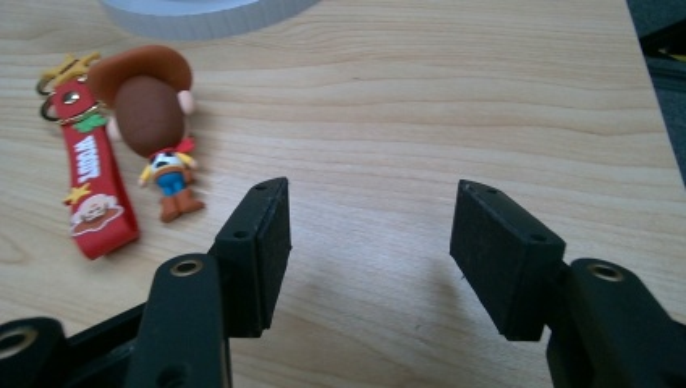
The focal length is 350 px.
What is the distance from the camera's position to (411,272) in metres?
0.117

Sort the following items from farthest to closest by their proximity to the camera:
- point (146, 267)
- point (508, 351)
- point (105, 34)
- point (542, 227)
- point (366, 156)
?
1. point (105, 34)
2. point (366, 156)
3. point (146, 267)
4. point (508, 351)
5. point (542, 227)

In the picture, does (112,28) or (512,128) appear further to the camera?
(112,28)

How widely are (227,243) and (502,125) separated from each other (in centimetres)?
12.7

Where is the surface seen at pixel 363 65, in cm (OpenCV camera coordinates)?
(1.1, -6.5, 17.6)

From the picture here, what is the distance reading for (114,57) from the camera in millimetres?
136

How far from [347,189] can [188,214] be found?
2.44 inches

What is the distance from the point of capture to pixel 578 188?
130 millimetres

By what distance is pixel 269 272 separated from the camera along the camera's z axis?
0.077 metres

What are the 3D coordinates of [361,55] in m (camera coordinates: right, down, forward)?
(0.010, -0.072, 0.180)

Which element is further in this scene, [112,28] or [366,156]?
[112,28]

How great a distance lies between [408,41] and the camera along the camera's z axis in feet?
0.605

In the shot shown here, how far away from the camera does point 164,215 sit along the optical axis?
12.9cm

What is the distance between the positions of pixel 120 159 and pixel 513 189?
0.164 metres

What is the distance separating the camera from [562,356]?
0.065 meters

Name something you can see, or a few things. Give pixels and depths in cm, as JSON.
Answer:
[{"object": "red strap", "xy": [93, 188], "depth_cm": 13.1}]

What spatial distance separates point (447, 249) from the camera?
121 millimetres

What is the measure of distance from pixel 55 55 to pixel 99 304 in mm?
165
